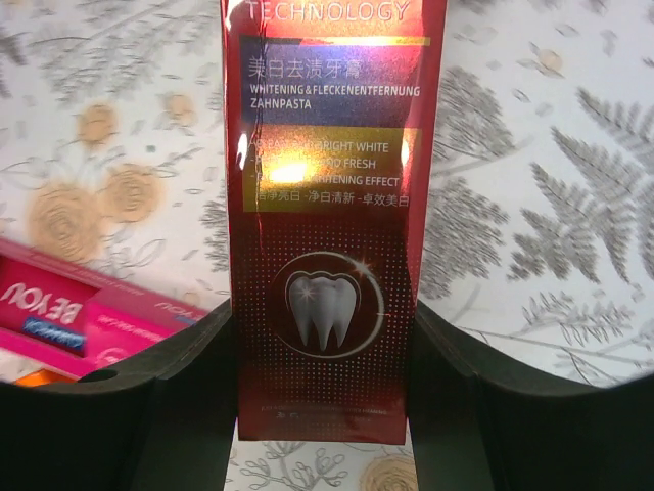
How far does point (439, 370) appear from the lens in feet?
0.295

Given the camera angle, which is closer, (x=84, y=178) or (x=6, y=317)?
(x=6, y=317)

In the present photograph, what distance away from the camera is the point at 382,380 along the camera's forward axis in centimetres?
11.8

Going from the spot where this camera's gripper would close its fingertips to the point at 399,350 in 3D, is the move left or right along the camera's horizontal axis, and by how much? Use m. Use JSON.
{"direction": "right", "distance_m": 0.022}

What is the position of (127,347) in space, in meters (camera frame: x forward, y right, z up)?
(0.171, -0.086, -0.042)

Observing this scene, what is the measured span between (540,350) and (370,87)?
153mm

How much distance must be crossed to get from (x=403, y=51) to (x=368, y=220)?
0.043 m

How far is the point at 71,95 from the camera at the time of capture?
203 millimetres

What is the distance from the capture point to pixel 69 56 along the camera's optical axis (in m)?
0.202

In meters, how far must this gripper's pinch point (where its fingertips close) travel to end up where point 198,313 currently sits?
0.079

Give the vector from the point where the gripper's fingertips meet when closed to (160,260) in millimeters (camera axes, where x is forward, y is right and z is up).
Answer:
(56, -84, 14)

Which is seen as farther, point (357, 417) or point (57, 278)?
point (57, 278)

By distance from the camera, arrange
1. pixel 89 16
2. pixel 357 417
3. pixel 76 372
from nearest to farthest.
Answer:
1. pixel 357 417
2. pixel 76 372
3. pixel 89 16

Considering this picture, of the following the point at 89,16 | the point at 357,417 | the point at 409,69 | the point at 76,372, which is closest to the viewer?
the point at 409,69

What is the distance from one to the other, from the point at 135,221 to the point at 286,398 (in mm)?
135

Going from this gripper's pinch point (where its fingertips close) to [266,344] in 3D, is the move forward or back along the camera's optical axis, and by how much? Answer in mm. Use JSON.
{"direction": "back", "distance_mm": 32}

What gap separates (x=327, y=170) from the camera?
4.15 inches

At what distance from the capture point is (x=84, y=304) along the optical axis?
18.5 centimetres

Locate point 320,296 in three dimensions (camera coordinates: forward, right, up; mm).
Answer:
(113, -2, -13)

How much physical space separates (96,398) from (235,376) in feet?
0.241

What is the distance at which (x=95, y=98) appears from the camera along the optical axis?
0.663 ft

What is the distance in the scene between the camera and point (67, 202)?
0.683 ft

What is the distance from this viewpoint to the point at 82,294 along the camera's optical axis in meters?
0.187

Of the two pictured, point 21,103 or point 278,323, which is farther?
point 21,103

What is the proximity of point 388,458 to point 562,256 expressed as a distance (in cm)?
12.9

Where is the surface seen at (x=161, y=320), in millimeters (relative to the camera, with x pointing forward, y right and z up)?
(178, -74, -31)

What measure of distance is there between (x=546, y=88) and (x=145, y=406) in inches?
7.78
